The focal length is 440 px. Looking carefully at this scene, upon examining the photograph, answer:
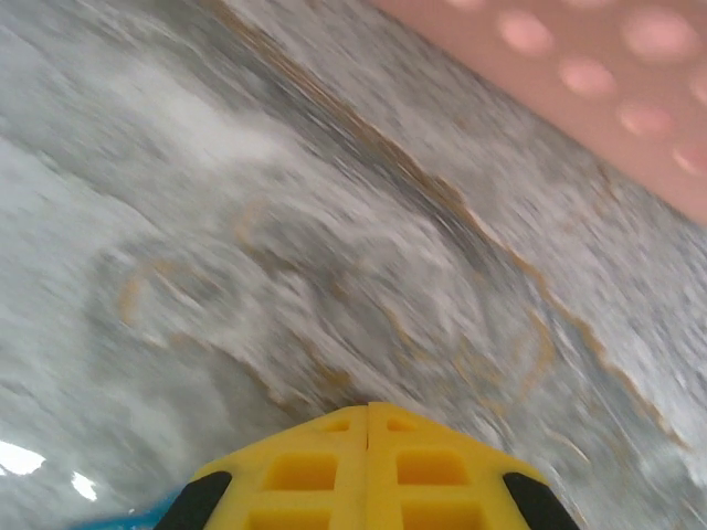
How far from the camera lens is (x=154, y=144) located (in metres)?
0.09

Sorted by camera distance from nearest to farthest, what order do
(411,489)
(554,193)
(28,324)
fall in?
(411,489) → (28,324) → (554,193)

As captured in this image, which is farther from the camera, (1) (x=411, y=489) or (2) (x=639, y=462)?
(2) (x=639, y=462)

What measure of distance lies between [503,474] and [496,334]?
0.136 ft

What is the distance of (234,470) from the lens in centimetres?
6.4

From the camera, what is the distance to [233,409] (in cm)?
8.9

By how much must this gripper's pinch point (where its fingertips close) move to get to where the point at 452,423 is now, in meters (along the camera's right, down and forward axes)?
(0.020, 0.001, 0.005)

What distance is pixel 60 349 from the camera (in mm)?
84

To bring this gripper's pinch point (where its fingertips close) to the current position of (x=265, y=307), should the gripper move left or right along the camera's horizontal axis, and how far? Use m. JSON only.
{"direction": "left", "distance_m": 0.021}

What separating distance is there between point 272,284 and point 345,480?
0.04m

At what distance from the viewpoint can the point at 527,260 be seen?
0.334 ft

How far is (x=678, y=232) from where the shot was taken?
0.11 m

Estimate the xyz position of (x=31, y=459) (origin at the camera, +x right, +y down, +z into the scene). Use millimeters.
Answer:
(-63, 37, 82)

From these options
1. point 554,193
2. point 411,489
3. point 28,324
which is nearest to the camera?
point 411,489

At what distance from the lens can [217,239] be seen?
0.293 ft

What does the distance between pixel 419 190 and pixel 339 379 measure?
4.5 cm

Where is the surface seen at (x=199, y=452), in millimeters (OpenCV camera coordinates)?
(-33, 38, 88)

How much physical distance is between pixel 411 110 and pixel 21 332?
9.1cm

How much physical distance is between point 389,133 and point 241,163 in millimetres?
33

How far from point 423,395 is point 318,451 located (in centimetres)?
3.3

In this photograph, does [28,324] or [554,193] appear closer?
[28,324]

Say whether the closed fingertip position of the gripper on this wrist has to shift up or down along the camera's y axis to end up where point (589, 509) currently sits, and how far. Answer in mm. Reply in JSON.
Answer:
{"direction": "down", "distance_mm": 24}

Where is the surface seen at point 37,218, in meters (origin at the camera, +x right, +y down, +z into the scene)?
(-0.062, -0.009, 0.083)

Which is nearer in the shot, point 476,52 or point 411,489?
point 411,489

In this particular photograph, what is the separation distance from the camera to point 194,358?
0.289ft

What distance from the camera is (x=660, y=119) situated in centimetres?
7.8

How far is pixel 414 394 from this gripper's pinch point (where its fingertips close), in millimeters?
13
